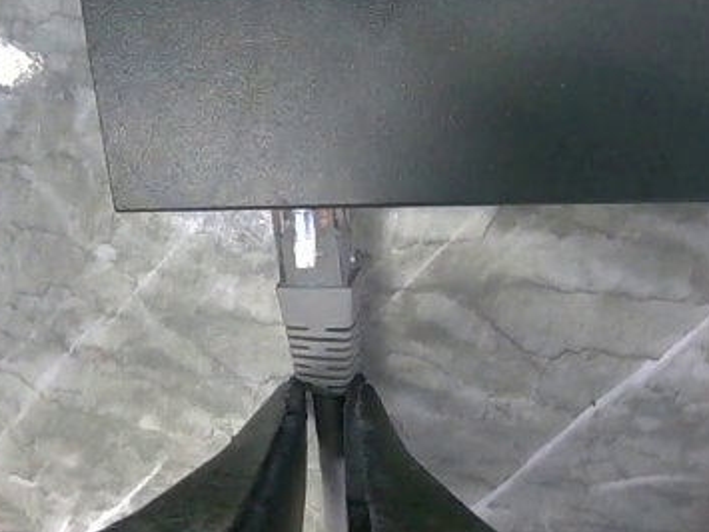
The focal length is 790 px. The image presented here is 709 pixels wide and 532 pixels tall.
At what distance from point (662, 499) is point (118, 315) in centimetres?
11.1

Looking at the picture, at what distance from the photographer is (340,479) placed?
153mm

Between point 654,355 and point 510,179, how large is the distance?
5.1 centimetres

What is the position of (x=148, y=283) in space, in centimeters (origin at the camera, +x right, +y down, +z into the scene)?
(-4.0, 0.3, 15.4)

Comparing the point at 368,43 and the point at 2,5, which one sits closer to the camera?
the point at 368,43

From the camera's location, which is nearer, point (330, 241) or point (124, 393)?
point (330, 241)

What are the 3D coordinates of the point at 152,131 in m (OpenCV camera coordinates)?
(-0.030, -0.020, 0.117)

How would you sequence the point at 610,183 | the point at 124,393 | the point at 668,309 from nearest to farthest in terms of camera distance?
the point at 610,183
the point at 668,309
the point at 124,393

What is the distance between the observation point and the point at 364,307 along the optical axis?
0.480 feet

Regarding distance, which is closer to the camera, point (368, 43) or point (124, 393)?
point (368, 43)

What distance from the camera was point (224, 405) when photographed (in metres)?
0.159

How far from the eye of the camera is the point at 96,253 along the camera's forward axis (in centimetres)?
15.4

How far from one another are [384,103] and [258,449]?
51 mm

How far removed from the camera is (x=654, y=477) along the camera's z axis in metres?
0.144

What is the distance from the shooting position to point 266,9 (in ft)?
0.353

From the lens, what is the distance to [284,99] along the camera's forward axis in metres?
0.111

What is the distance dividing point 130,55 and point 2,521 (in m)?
0.122

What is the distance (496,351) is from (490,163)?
0.046 meters

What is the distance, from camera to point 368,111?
110 millimetres

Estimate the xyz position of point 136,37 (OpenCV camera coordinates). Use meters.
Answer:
(-0.031, -0.032, 0.113)

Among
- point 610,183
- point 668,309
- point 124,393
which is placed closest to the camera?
point 610,183

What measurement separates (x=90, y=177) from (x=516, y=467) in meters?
0.098

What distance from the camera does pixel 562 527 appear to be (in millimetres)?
151
